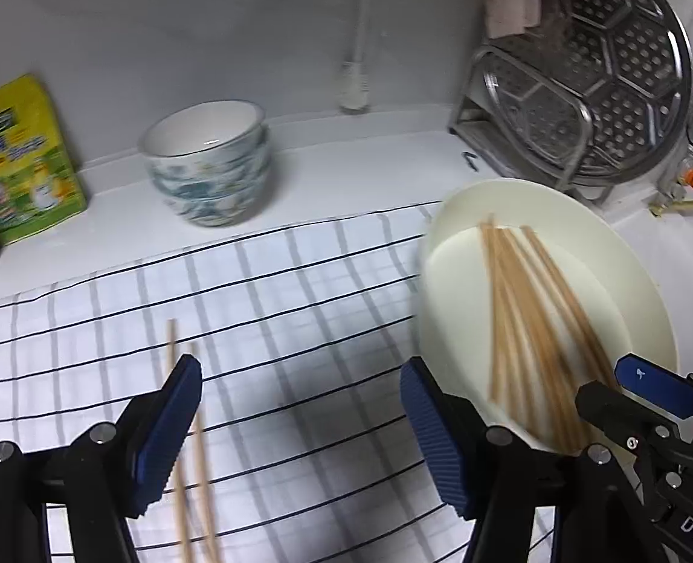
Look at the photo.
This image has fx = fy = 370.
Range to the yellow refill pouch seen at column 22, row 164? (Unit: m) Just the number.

0.269

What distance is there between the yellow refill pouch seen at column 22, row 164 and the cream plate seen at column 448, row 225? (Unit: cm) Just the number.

45.5

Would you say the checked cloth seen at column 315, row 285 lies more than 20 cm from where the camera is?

yes

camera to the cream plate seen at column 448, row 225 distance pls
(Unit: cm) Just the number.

33.8

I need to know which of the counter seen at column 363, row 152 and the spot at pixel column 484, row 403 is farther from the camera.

counter seen at column 363, row 152

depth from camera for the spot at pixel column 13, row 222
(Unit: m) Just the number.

0.290

